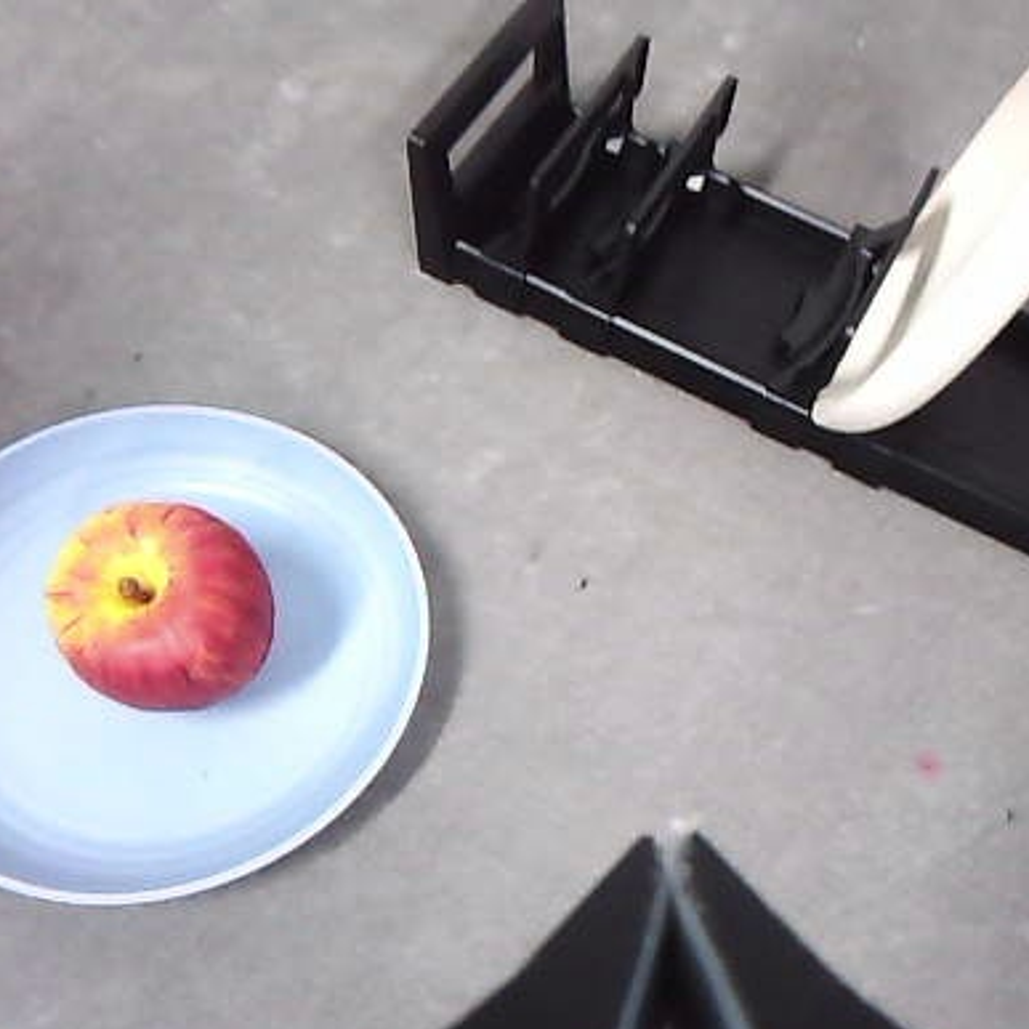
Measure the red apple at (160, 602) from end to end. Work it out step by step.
Physical size ≈ 7.1 cm
Opposite edges: (160, 503), (160, 708)
Size in pixels = 708 - 503 = 205 px
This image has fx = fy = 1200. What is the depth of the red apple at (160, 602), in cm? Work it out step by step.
Distance from the camera = focal length · physical size / size in pixels = 1200 · 7.1 / 205 = 41.6 cm
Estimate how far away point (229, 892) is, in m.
0.436
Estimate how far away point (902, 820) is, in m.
0.480
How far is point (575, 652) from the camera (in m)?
0.493
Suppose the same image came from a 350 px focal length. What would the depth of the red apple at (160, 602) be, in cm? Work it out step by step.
Distance from the camera = focal length · physical size / size in pixels = 350 · 7.1 / 205 = 12.1 cm
